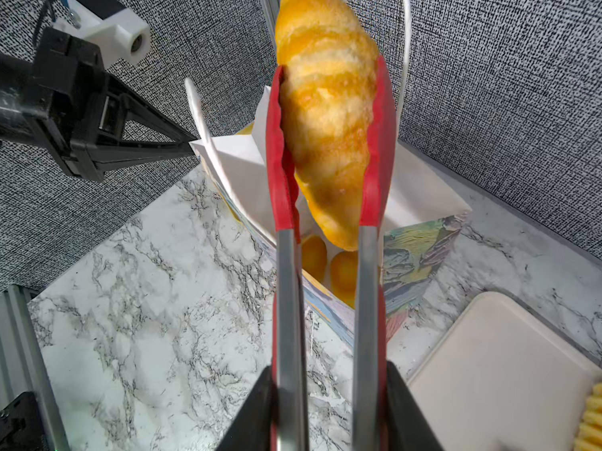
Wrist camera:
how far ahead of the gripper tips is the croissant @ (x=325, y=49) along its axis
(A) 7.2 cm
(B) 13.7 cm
A
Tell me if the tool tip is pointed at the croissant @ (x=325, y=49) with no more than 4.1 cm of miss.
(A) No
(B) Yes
A
